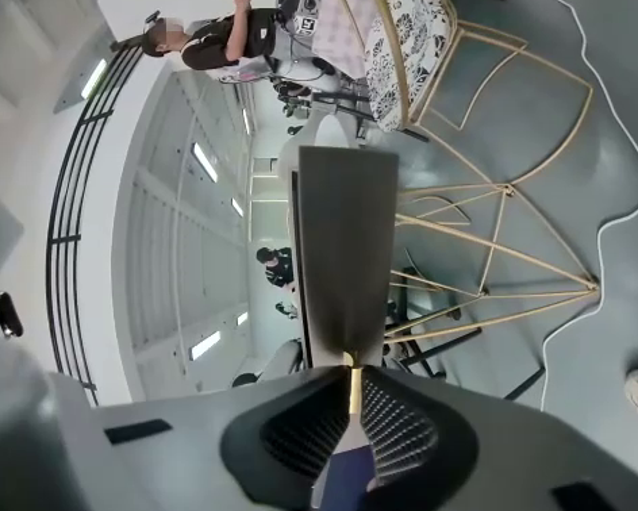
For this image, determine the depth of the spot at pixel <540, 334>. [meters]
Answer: Roughly 0.387 meters.
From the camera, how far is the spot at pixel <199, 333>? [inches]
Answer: Somewhere near 137.8 inches.
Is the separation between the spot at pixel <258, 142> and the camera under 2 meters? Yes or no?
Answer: no
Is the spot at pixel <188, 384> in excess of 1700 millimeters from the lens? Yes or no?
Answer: yes
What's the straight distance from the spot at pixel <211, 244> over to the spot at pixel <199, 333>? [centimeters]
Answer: Around 189.8 centimeters.
